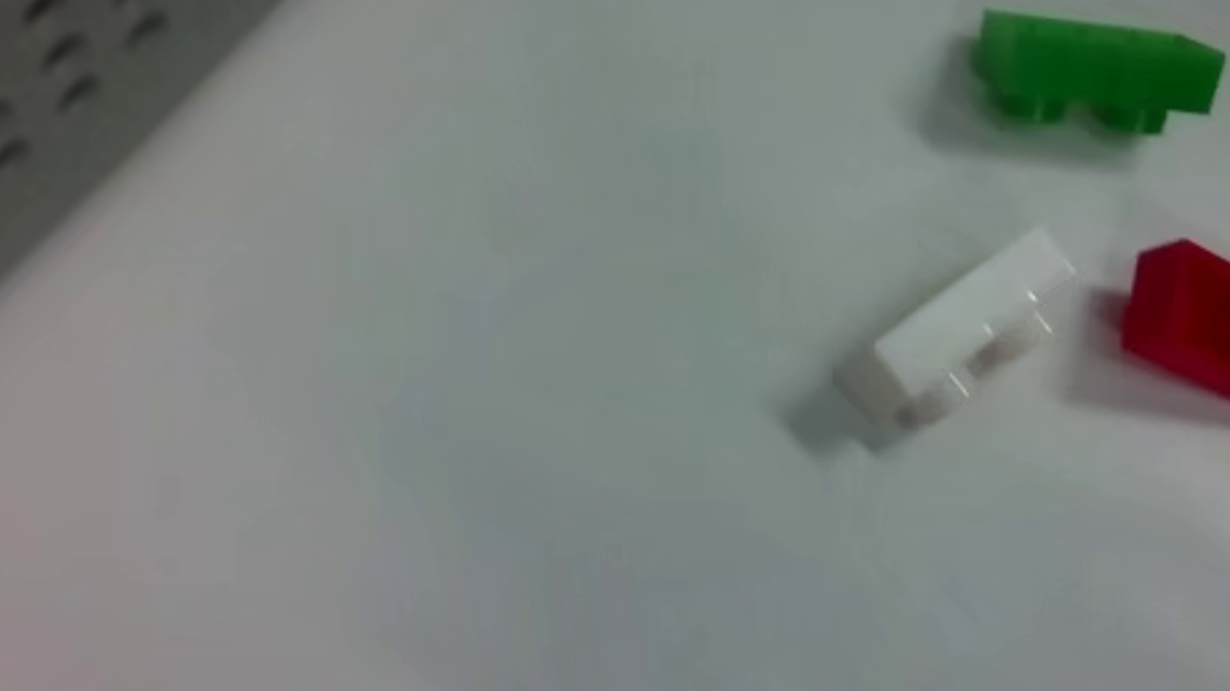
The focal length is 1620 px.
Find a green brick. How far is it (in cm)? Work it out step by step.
Location: (1044, 65)
Endpoints: (978, 61), (1216, 93)
Apparent span = sqrt((1216 - 978)^2 + (93 - 61)^2) = 240 px
Actual span: about 3.4 cm
Distance = focal length * actual span / apparent span = 1620 * 3.4 / 240 = 22.9 cm
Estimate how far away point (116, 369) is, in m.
0.212
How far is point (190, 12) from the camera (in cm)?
18.8
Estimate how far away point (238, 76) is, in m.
0.223
